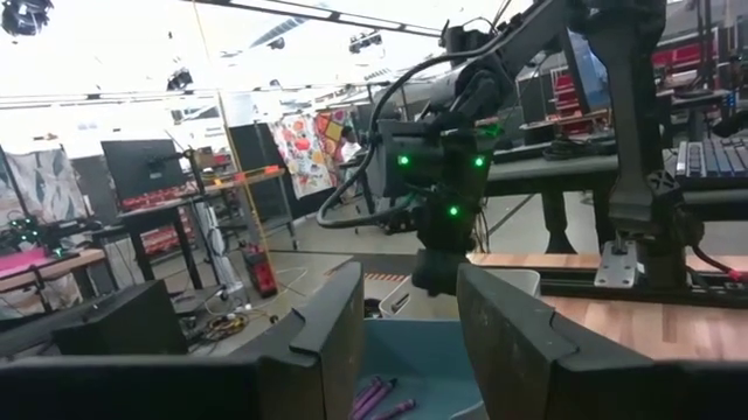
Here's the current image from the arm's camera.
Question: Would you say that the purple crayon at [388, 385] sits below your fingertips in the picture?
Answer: Yes.

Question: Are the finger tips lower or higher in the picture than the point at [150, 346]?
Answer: In the picture, the finger tips appear higher than the point at [150, 346].

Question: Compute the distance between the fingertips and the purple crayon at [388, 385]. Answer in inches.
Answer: My estimate: 15.7 inches.

